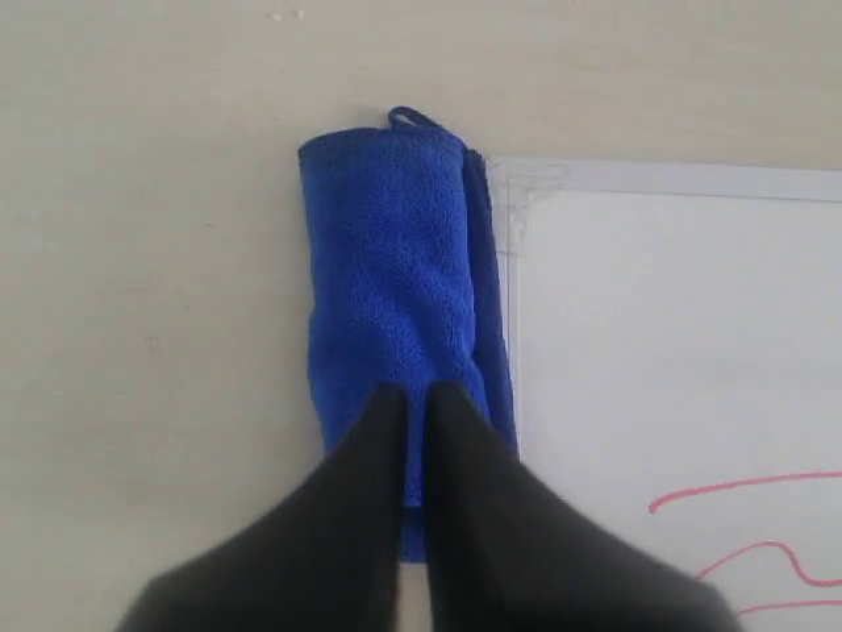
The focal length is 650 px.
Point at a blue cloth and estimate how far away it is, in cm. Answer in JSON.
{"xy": [404, 315], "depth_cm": 23.6}
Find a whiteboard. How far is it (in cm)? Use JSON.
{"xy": [674, 290], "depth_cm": 28.6}
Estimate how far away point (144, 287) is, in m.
0.266
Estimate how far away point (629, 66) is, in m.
0.308
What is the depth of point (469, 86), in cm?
29.7
